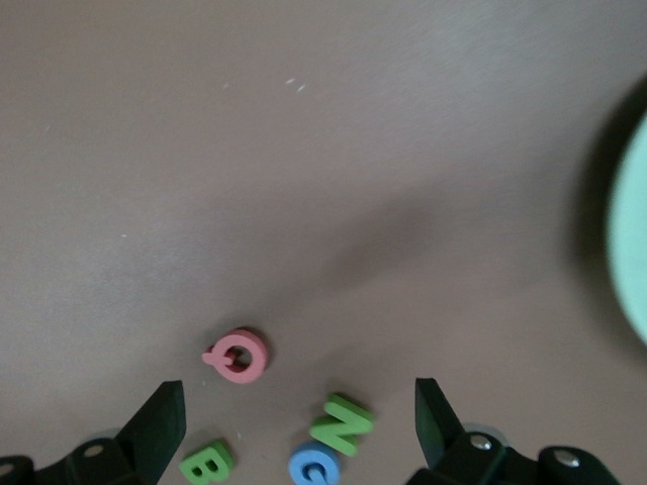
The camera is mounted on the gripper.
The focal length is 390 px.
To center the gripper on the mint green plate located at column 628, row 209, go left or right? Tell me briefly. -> Should be right.
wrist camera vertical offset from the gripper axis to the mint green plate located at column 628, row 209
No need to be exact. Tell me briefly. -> Offset is 0.07 m up.
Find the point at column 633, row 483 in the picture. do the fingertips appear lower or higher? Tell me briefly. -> The fingertips are higher in the picture.
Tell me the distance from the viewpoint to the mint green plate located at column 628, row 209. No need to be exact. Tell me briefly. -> Somewhere near 0.18 m.
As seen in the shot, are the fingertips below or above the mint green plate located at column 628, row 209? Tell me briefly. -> The fingertips appear below the mint green plate located at column 628, row 209 in the shot.
